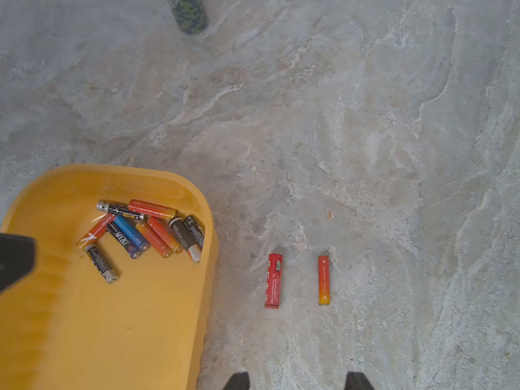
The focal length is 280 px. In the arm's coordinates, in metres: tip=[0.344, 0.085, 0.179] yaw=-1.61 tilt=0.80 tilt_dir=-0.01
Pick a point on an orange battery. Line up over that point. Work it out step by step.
Orange battery: at (140, 206)
Where the gripper would land: (301, 350)
Gap right in the picture ≈ -0.161 m
Gap up in the picture ≈ 0.123 m
Picture right, in the arm's axes = (cos(yaw), sin(yaw)) = (cos(-1.61), sin(-1.61)) = (-0.039, -0.999)
Picture up, in the arm's axes = (-sin(yaw), cos(yaw)) = (0.999, -0.039)
Move = gap right × picture right + gap up × picture up = -0.161 × (-0.039, -0.999) + 0.123 × (0.999, -0.039) = (0.129, 0.156) m
Goal = tip + move = (0.344, 0.085) + (0.129, 0.156) = (0.473, 0.241) m
Distance to move = √(0.129² + 0.156²) = 0.202 m
Lined up to begin with (within 0.02 m)? 0.202 ≥ 0.02, so no
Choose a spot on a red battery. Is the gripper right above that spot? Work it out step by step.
Red battery: at (274, 271)
Where the gripper would land: (301, 350)
Gap right in the picture ≈ -0.026 m
Gap up in the picture ≈ 0.065 m
Picture right, in the arm's axes = (cos(yaw), sin(yaw)) = (cos(-1.61), sin(-1.61)) = (-0.039, -0.999)
Picture up, in the arm's axes = (-sin(yaw), cos(yaw)) = (0.999, -0.039)
Move = gap right × picture right + gap up × picture up = -0.026 × (-0.039, -0.999) + 0.065 × (0.999, -0.039) = (0.066, 0.023) m
Goal = tip + move = (0.344, 0.085) + (0.066, 0.023) = (0.410, 0.108) m
Distance to move = √(0.066² + 0.023²) = 0.070 m
Lined up (within 0.02 m)? 0.070 ≥ 0.02, so no
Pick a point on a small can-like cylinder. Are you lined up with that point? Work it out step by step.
Small can-like cylinder: at (93, 252)
Where the gripper would land: (301, 350)
Gap right in the picture ≈ -0.206 m
Gap up in the picture ≈ 0.082 m
Picture right, in the arm's axes = (cos(yaw), sin(yaw)) = (cos(-1.61), sin(-1.61)) = (-0.039, -0.999)
Picture up, in the arm's axes = (-sin(yaw), cos(yaw)) = (0.999, -0.039)
Move = gap right × picture right + gap up × picture up = -0.206 × (-0.039, -0.999) + 0.082 × (0.999, -0.039) = (0.090, 0.203) m
Goal = tip + move = (0.344, 0.085) + (0.090, 0.203) = (0.434, 0.288) m
Distance to move = √(0.090² + 0.203²) = 0.222 m
Lined up (within 0.02 m)? 0.222 ≥ 0.02, so no
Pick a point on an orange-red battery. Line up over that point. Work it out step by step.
Orange-red battery: at (323, 257)
Where the gripper would land: (301, 350)
Gap right in the picture ≈ 0.021 m
Gap up in the picture ≈ 0.079 m
Picture right, in the arm's axes = (cos(yaw), sin(yaw)) = (cos(-1.61), sin(-1.61)) = (-0.039, -0.999)
Picture up, in the arm's axes = (-sin(yaw), cos(yaw)) = (0.999, -0.039)
Move = gap right × picture right + gap up × picture up = 0.021 × (-0.039, -0.999) + 0.079 × (0.999, -0.039) = (0.078, -0.024) m
Goal = tip + move = (0.344, 0.085) + (0.078, -0.024) = (0.422, 0.061) m
Distance to move = √(0.078² + (-0.024)²) = 0.082 m
Lined up to begin with (within 0.02 m)? 0.082 ≥ 0.02, so no
